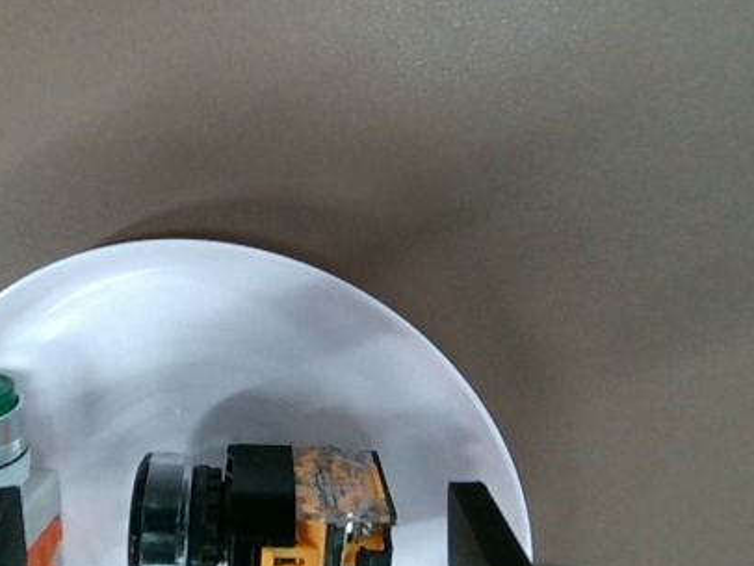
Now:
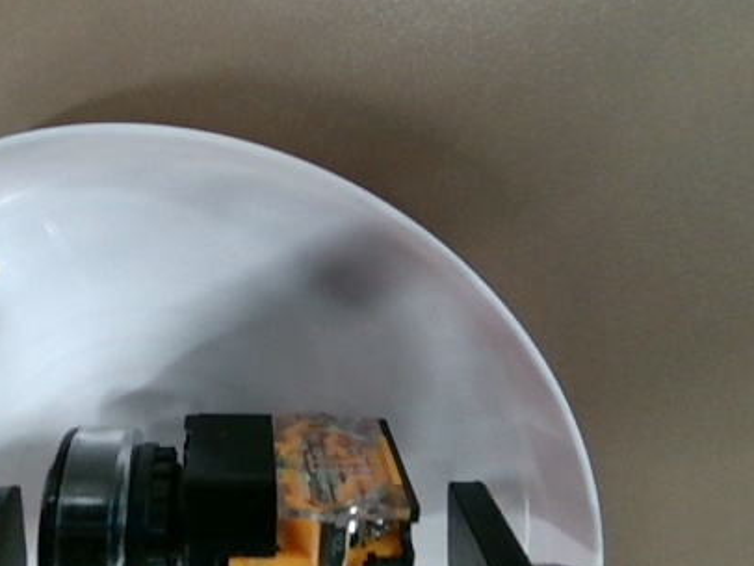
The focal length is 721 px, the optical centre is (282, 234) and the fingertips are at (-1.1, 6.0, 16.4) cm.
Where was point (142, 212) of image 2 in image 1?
[197, 296]
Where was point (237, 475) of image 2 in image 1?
[268, 489]
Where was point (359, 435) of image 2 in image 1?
[356, 462]
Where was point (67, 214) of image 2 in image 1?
[142, 296]
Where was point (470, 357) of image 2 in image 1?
[431, 403]
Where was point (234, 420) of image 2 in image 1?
[266, 449]
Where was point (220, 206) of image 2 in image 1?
[254, 293]
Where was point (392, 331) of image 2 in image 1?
[376, 383]
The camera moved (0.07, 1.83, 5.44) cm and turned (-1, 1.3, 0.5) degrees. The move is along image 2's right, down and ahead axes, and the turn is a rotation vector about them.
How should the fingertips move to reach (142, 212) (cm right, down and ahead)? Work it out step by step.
Same point in image 1: (197, 296)
Lens distortion: small
Without the rotation = (197, 296) rotated by (1, -1.3, -0.5) degrees = (181, 284)
Shift in y = 284 - 212 = 72 px
Pixels from centre = 284 - 234 = 50 px
Depth = (focal length · move down - pixels from centre · move ahead) / shift = (721 · 1.83 - 50 · 5.44) / 72 = (1319.43 - 272) / 72 = 1047.43 / 72 = 14.5 cm
Right of the camera = (x - centre x) · depth / focal length = (142 - 282) · 14.5 / 721 = -2.8 cm
Down from the camera = (y - centre y) · depth / focal length = (212 - 234) · 14.5 / 721 = -0.4 cm
From the fingertips = (right, down, depth) - fingertips = (-2.8, -0.4, 14.5) - (-1.1, 6.0, 16.4) = (-1.7, -6.4, -1.9) cm
Between the fingers? no
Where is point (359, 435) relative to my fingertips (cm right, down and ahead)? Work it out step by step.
Same point in image 1: (356, 462)
Lens distortion: small
Without the rotation = (356, 462) rotated by (1, -1.3, -0.5) degrees = (341, 447)
Shift in x = 341 - 359 = -18 px
Pixels from centre = 341 - 282 = 59 px
Depth = (focal length · move right - pixels from centre · move ahead) / shift = (721 · 0.07 - 59 · 5.44) / (-18) = (50.47 - 320.96) / (-18) = -270.49 / (-18) = 15.0 cm
Right of the camera = (x - centre x) · depth / focal length = (359 - 282) · 15.0 / 721 = 1.6 cm
Down from the camera = (y - centre y) · depth / focal length = (435 - 234) · 15.0 / 721 = 4.2 cm
From the fingertips = (right, down, depth) - fingertips = (1.6, 4.2, 15.0) - (-1.1, 6.0, 16.4) = (2.7, -1.8, -1.4) cm
Between the fingers? no
